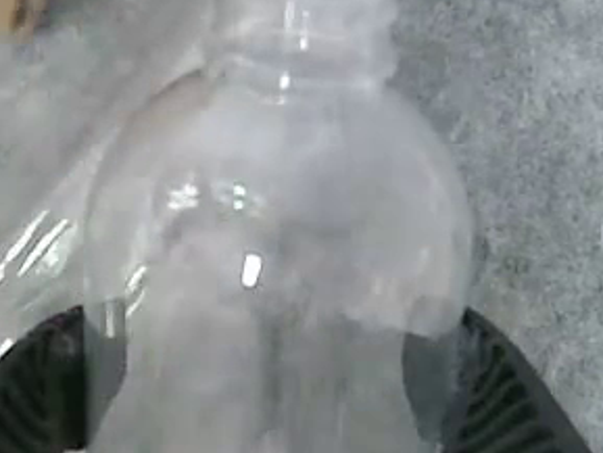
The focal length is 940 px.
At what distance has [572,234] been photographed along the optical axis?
22.3cm

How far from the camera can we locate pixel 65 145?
7.32 inches

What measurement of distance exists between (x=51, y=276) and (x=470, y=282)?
0.09 metres

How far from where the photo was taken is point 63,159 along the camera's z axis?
0.19 metres

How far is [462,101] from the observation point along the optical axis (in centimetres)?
21.6

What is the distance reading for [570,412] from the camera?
0.22 meters

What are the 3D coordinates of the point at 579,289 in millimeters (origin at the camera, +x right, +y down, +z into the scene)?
(66, 15, 223)

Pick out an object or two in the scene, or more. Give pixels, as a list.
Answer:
- clear bottle [280,180]

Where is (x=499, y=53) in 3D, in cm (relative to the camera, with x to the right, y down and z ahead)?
(4.7, -4.1, 21.9)

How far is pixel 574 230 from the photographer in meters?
0.22

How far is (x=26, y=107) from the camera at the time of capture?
7.24 inches

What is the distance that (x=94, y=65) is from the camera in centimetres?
18.8
